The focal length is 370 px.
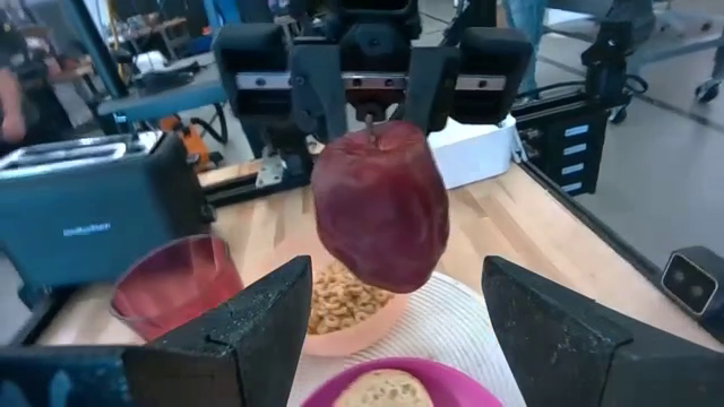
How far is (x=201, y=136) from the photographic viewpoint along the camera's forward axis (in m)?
3.567

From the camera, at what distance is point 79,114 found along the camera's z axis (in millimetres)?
4208

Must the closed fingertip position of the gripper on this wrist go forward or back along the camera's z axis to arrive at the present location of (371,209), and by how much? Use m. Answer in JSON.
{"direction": "forward", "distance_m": 0.031}

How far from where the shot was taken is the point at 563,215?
0.476 metres

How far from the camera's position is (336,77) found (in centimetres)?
20.4

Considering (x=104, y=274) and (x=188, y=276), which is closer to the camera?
(x=188, y=276)

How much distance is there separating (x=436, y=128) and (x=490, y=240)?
0.898ft

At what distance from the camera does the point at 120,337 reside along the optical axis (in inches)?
18.01

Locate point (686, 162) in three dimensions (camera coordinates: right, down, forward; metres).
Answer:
(1.655, -0.233, 1.869)

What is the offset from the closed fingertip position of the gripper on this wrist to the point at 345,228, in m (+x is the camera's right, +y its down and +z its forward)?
(-0.018, -0.010, 0.040)

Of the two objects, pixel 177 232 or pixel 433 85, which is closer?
pixel 433 85

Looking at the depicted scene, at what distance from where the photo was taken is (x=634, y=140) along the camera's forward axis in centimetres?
213.6

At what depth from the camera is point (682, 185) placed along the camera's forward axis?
5.669 ft

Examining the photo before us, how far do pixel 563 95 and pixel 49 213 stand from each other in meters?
0.895

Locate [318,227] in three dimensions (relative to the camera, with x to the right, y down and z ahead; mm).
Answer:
(-21, 9, 161)

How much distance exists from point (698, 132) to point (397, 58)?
2.652 meters

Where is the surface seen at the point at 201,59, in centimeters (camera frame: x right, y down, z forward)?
(-55.3, -50.1, 123.0)

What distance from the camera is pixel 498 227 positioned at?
48.3 centimetres

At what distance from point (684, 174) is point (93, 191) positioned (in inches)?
92.56

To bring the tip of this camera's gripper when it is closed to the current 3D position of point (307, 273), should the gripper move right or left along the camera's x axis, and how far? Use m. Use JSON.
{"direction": "left", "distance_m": 0.025}

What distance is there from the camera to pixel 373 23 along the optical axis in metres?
0.221

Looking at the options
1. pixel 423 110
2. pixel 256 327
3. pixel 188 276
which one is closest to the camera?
pixel 256 327

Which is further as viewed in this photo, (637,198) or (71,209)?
(637,198)

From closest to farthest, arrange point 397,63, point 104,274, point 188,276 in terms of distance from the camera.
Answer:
point 397,63, point 188,276, point 104,274

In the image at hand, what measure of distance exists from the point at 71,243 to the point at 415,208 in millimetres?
539

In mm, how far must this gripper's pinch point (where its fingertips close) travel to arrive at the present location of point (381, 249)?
39

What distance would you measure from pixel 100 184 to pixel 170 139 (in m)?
0.109
